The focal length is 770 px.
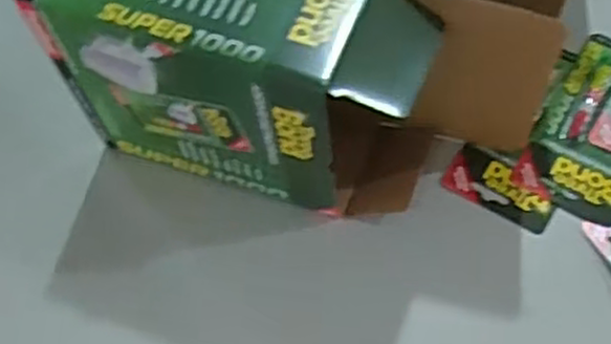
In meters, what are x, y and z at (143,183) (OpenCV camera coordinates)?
(-0.122, 0.009, 0.591)

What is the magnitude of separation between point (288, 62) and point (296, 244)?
0.595 ft

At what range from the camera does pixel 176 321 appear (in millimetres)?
573

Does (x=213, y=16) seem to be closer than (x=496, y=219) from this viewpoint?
Yes

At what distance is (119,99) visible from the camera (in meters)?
0.532

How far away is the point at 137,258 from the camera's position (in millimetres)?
580

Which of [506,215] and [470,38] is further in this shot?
[506,215]

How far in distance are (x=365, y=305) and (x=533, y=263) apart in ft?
0.416

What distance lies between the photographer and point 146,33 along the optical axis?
451 mm

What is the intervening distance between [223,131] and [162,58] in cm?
7.1

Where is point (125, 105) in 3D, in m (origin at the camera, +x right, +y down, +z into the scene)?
(-0.121, -0.044, 0.537)

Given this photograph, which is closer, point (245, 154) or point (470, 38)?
point (470, 38)

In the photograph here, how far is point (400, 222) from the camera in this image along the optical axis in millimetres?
565

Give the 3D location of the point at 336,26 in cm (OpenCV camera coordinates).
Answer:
(1.8, -8.2, 44.6)

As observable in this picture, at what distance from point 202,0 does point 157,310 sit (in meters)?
0.240

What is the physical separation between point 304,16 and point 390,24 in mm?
49

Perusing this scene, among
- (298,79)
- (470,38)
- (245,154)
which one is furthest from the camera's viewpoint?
(245,154)

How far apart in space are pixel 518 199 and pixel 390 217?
3.87 inches

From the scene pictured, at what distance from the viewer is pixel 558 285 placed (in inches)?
21.19

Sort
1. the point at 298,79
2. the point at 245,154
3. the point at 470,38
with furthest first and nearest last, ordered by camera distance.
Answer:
the point at 245,154 > the point at 470,38 > the point at 298,79

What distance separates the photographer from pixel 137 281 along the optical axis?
1.899 feet

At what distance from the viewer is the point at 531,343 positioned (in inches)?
20.98

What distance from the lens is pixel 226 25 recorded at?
1.462 feet
